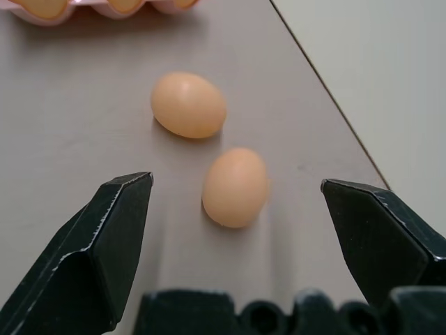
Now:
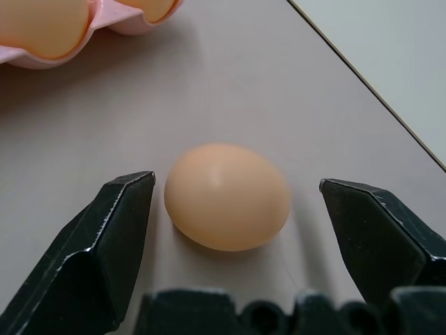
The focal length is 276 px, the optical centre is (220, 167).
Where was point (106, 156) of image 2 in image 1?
[132, 73]
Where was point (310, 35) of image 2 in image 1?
[292, 44]
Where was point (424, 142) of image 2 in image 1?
[356, 130]
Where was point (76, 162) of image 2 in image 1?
[115, 70]
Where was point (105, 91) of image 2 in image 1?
[142, 40]
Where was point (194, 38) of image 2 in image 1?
[206, 26]
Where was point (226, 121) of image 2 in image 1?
[211, 76]
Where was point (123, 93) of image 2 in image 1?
[152, 44]
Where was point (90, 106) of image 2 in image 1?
[131, 46]
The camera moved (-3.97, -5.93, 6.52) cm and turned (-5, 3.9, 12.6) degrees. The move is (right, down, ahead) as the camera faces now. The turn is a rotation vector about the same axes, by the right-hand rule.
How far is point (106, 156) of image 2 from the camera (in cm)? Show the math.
In image 1: (132, 73)
Lens distortion: small
With the camera's turn undone = (132, 73) rotated by (5, -3.9, -12.6) degrees = (85, 68)
Parallax in y = 68 − 156 = -88 px
Pixels from centre = 68 − 167 = -99 px
Depth = (focal length × move down − pixels from centre × move ahead) ÷ parallax = (276 × (-5.93) − (-99) × 6.52) ÷ (-88) = (-1636.68 − (-645.48)) ÷ (-88) = -991.2 ÷ (-88) = 11.3 cm
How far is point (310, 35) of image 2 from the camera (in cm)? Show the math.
In image 1: (292, 44)
Lens distortion: small
With the camera's turn undone = (292, 44) rotated by (5, -3.9, -12.6) degrees = (243, 4)
Parallax in x = 243 − 310 = -67 px
Pixels from centre = 243 − 220 = 23 px
Depth = (focal length × move right − pixels from centre × move ahead) ÷ parallax = (276 × (-3.97) − 23 × 6.52) ÷ (-67) = (-1095.72 − 149.96) ÷ (-67) = -1245.68 ÷ (-67) = 18.6 cm
